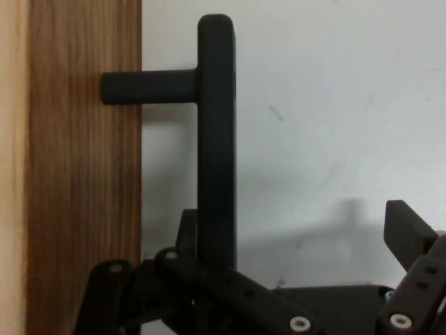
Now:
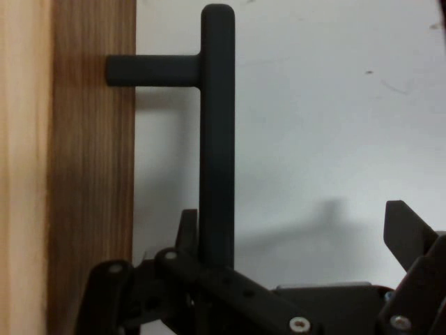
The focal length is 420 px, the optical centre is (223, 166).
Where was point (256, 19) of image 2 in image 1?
out of view
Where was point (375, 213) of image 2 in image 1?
out of view
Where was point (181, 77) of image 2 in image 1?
moved
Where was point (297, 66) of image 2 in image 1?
out of view
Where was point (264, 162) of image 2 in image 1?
out of view
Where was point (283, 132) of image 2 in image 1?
out of view
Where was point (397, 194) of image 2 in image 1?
out of view
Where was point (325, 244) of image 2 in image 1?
out of view
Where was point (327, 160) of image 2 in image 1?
out of view
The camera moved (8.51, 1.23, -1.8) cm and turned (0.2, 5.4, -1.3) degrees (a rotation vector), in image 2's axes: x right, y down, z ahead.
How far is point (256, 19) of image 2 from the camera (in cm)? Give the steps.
In image 1: out of view, so can't triangulate
Estimated depth ≈ 24.8 cm
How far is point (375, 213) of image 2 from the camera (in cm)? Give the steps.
In image 1: out of view, so can't triangulate
Estimated depth ≈ 23.5 cm
